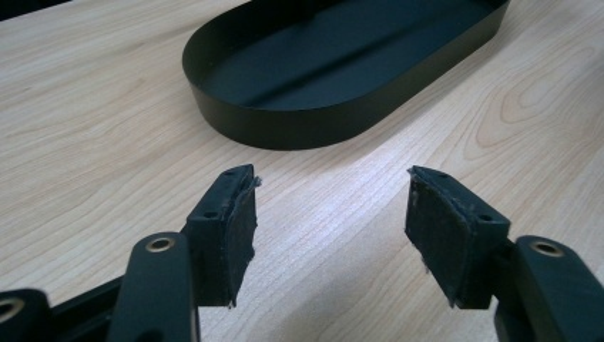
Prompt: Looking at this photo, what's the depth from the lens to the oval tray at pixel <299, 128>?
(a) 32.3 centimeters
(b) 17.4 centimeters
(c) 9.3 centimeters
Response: (b) 17.4 centimeters

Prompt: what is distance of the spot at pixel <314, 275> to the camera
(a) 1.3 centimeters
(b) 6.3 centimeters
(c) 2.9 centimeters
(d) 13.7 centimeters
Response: (d) 13.7 centimeters

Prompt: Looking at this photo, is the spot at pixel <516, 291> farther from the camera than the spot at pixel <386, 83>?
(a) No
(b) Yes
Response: (a) No

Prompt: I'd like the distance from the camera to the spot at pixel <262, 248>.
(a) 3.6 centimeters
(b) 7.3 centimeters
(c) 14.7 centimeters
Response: (c) 14.7 centimeters

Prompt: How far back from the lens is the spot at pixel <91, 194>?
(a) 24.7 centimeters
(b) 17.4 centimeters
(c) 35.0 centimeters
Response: (b) 17.4 centimeters

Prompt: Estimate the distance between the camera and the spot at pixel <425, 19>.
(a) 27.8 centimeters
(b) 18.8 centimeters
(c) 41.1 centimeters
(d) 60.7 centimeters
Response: (a) 27.8 centimeters

